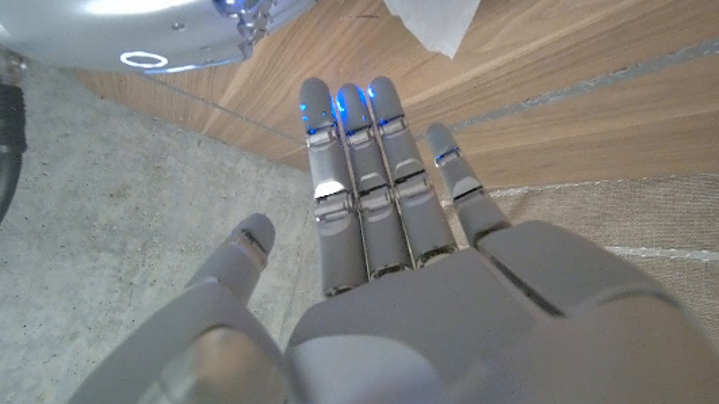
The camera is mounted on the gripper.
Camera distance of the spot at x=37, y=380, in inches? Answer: 23.7 inches.
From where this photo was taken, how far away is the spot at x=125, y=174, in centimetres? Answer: 68.5 centimetres.
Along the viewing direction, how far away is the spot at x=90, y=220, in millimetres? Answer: 650 millimetres.
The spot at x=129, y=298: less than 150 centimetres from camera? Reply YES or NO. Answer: YES.
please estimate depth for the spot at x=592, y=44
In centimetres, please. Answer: 23.5 centimetres.
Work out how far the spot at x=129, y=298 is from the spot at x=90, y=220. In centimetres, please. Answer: 17.1 centimetres.
